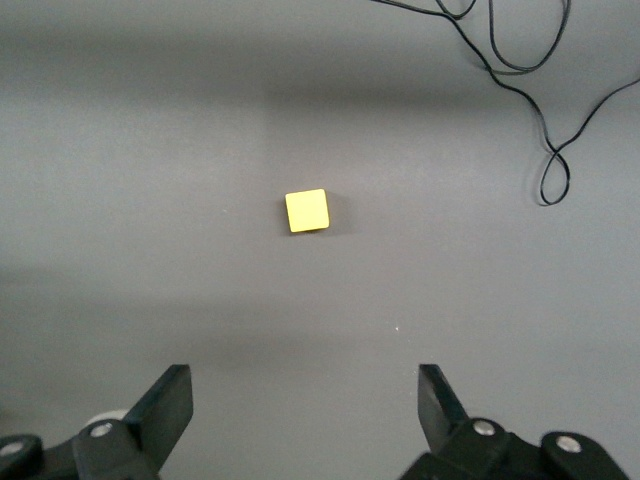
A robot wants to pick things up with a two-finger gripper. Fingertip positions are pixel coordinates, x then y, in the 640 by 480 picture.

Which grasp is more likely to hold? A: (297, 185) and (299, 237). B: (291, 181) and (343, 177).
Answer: A

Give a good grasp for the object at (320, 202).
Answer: [[283, 214], [334, 206]]

